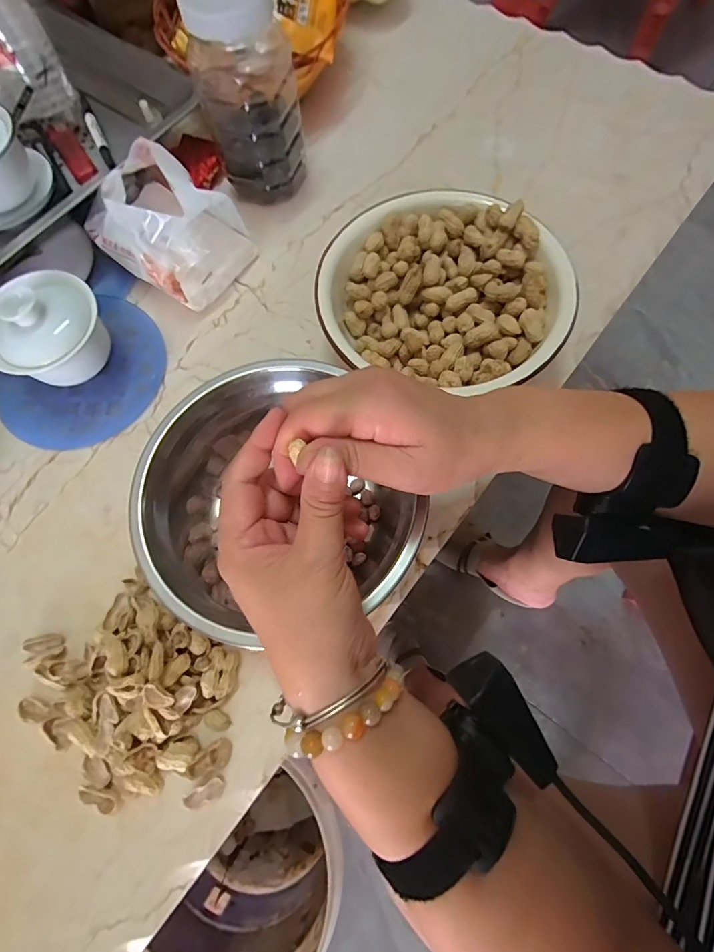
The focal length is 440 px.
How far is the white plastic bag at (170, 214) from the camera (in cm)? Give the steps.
Edges: (106, 176), (237, 278)
True size ~ 15.2 cm
Size in the image = sqrt((237 - 106)**2 + (278 - 176)**2) = 166 px
Distance = focal length * true size / size in the image = 440 * 15.2 / 166 = 40.3 cm
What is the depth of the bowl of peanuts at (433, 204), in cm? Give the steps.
Edges: (314, 293), (579, 293)
True size ~ 22.1 cm
Size in the image = 579 - 314 = 265 px
Distance = focal length * true size / size in the image = 440 * 22.1 / 265 = 36.7 cm
